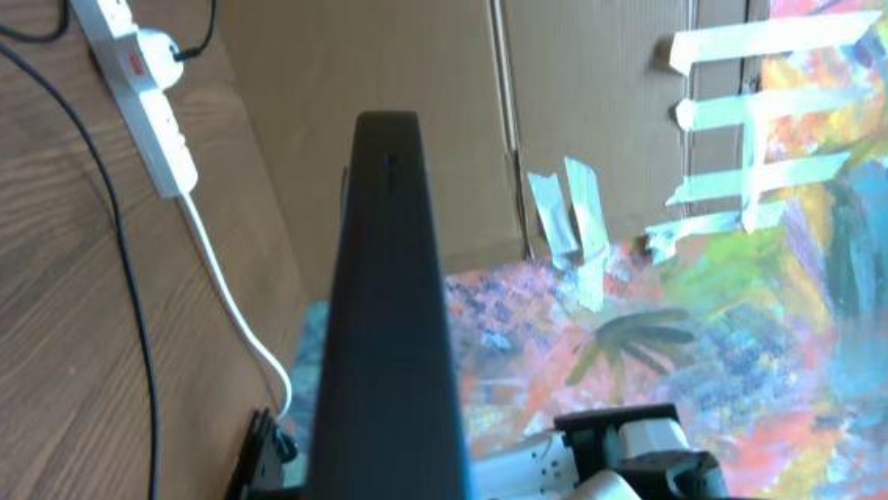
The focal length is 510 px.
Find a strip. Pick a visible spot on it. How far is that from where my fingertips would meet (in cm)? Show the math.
Where the fingertips would meet: at (387, 463), depth ~ 9.5 cm
Strip: at (815, 170), depth ~ 93.4 cm
Ahead = object depth - fingertip depth = 93.4 - 9.5 = 83.9 cm
Right of the fingertips ~ 78.4 cm
Down from the fingertips ~ -24.3 cm
Distance = sqrt(ahead**2 + right**2 + down**2) = sqrt(83.9**2 + 78.4**2 + (-24.3)**2) = 117.4 cm
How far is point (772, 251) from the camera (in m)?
1.007
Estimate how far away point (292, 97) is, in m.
0.857
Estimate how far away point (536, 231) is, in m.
0.972
